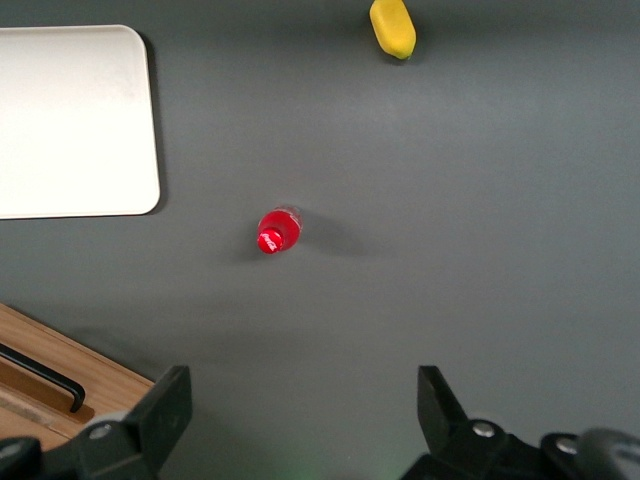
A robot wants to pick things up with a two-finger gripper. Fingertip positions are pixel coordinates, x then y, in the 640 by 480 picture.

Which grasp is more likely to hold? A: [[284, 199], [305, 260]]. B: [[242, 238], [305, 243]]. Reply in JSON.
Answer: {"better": "B", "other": "slips"}

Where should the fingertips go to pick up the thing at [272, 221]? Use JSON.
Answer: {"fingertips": [[266, 204], [285, 266]]}

